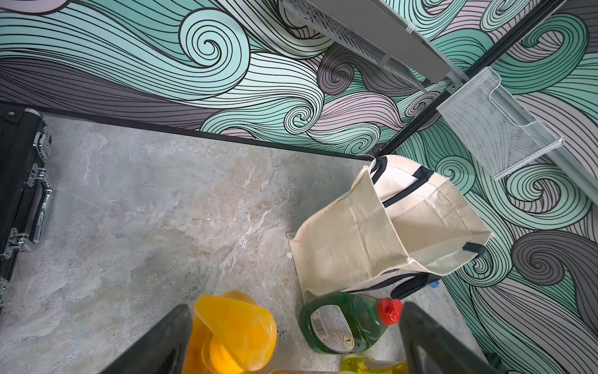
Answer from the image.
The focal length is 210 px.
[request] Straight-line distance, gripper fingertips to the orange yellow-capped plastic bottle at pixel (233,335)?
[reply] 49 millimetres
